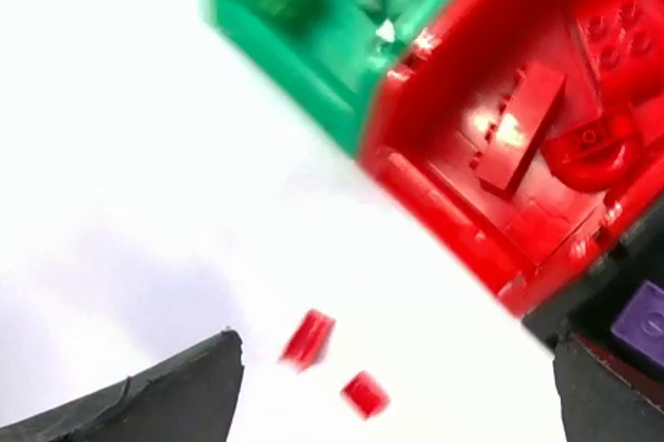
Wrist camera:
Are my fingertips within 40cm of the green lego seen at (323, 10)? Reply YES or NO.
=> YES
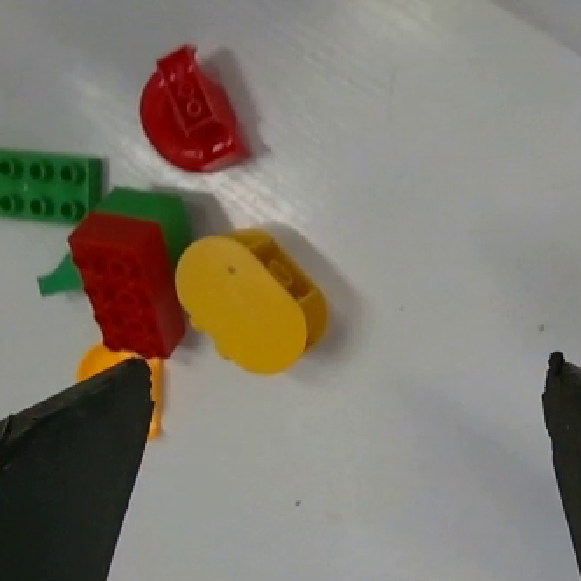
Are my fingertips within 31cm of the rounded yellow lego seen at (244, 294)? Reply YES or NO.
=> YES
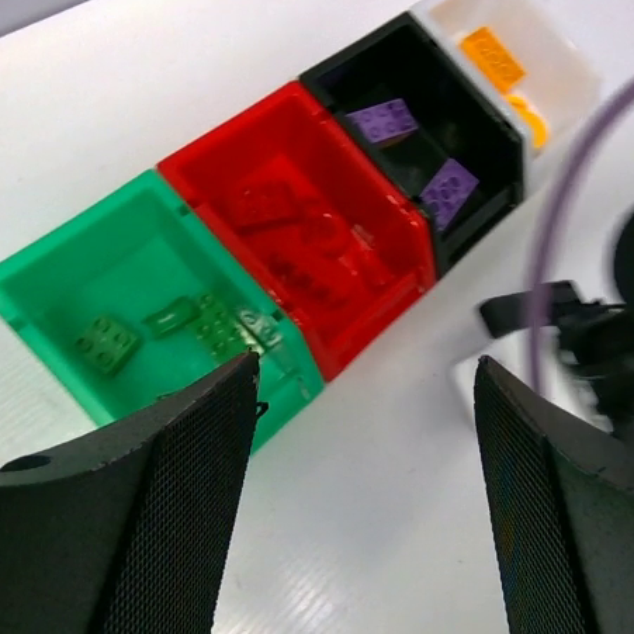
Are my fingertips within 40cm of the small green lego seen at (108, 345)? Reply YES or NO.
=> YES
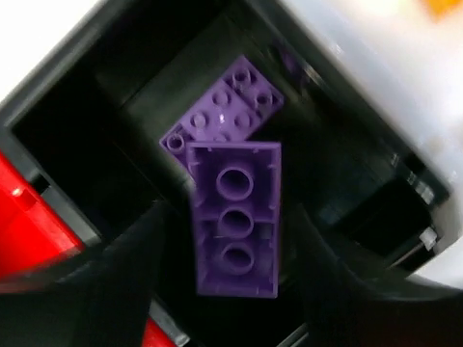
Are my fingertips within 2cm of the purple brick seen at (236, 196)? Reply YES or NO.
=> YES
